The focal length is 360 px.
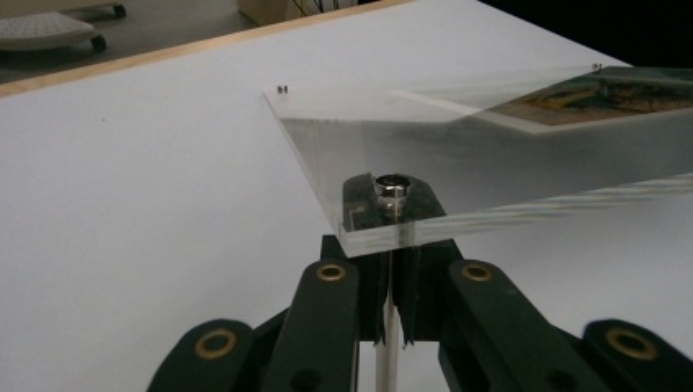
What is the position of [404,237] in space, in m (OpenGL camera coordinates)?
(0.013, -0.009, -0.077)

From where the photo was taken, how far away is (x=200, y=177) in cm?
21.5

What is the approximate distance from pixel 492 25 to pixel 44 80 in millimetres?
449

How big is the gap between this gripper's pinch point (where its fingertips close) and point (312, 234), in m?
0.085

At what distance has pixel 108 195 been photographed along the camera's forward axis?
0.200 meters

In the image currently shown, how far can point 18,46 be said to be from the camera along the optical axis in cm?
127.0

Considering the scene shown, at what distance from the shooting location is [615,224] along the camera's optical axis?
214 mm

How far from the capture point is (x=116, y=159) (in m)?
0.221

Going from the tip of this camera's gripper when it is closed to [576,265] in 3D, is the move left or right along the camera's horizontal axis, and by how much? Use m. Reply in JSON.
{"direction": "right", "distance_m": 0.115}

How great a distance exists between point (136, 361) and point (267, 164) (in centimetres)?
12.6

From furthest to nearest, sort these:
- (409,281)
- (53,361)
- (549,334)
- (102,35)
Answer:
(102,35)
(53,361)
(409,281)
(549,334)

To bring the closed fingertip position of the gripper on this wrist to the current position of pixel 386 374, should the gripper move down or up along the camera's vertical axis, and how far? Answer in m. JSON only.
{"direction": "down", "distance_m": 0.040}

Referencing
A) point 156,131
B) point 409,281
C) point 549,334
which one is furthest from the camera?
point 156,131

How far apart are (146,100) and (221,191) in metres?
0.118

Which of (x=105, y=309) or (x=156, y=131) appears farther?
(x=156, y=131)

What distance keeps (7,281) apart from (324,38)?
310 mm

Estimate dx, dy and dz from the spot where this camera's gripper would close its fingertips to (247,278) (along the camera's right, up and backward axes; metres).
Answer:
(-0.058, -0.032, -0.058)

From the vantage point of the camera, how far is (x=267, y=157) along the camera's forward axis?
0.232 m

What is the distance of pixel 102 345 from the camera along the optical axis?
0.146 meters

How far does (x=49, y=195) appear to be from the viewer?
197 millimetres

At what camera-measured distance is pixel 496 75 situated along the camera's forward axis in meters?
0.331

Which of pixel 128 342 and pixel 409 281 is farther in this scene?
pixel 128 342

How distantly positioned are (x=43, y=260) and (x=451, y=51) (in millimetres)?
364

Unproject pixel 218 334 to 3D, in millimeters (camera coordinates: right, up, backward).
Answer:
(-21, -23, -58)

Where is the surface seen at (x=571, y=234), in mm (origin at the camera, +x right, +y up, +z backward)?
(131, -22, -206)

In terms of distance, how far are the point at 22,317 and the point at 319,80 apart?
0.243 metres

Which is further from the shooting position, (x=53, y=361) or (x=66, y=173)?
(x=66, y=173)
